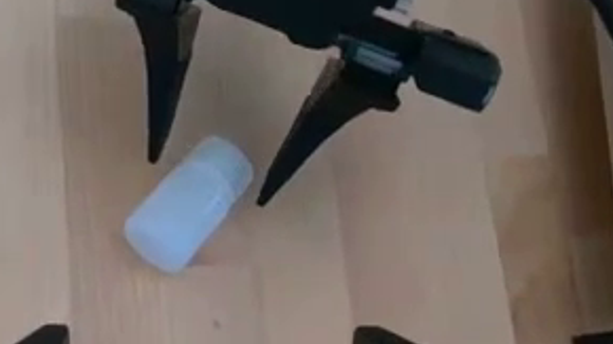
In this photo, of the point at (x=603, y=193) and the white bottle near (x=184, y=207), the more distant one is the point at (x=603, y=193).
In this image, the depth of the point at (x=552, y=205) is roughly 43 cm.
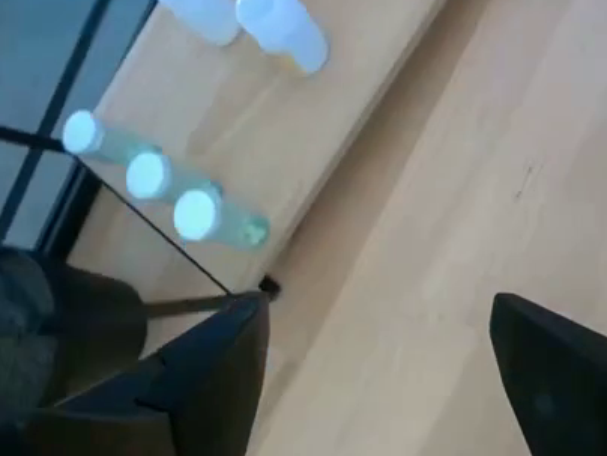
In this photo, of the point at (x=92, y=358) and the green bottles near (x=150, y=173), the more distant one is the point at (x=92, y=358).
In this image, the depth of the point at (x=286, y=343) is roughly 34 cm.
